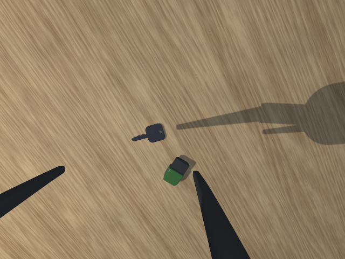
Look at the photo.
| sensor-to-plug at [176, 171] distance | 234mm |
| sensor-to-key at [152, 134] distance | 234mm |
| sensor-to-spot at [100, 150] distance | 248mm |
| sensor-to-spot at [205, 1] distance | 194mm |
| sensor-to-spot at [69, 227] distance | 288mm |
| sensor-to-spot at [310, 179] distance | 240mm |
